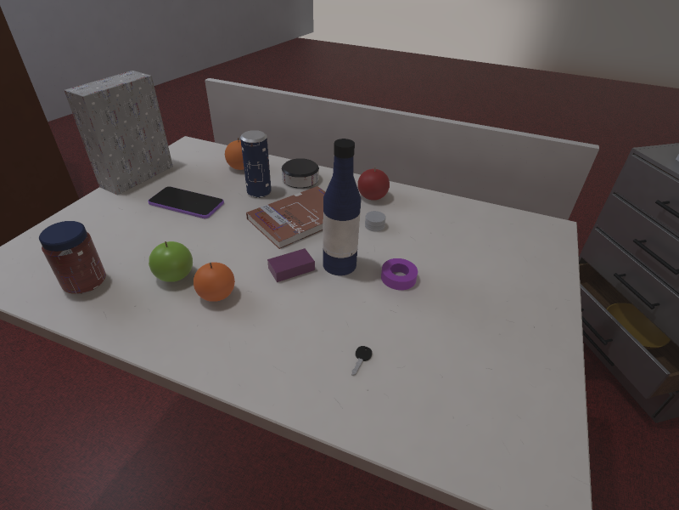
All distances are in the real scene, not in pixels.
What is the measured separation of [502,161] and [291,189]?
0.503m

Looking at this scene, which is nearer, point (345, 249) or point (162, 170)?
point (345, 249)

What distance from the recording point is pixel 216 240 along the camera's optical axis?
813mm

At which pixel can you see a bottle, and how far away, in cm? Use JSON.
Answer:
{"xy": [341, 212], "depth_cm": 66.5}

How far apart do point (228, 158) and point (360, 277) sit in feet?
1.515

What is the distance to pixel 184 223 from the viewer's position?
85.2cm

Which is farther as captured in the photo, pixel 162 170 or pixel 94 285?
pixel 162 170

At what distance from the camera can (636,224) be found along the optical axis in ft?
4.337

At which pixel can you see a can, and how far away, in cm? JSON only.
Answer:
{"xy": [255, 163], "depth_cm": 87.8}

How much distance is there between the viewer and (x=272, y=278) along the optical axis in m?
0.737

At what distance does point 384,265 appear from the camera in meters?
0.743

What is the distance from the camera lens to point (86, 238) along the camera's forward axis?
2.183 ft

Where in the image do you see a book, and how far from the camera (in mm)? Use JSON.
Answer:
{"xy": [290, 218], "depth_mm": 849}

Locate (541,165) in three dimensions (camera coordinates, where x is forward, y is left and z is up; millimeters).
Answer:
(992, -464, 206)

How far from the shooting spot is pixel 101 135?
849mm

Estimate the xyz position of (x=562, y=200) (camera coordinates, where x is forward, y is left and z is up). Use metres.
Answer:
(1.021, -0.528, 0.130)

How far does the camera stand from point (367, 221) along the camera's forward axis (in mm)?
844

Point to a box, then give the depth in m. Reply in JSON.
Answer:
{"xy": [121, 129], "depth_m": 0.882}

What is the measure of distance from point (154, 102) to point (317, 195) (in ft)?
1.325

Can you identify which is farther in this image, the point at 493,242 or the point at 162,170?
the point at 162,170

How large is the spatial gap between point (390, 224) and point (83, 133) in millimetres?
640
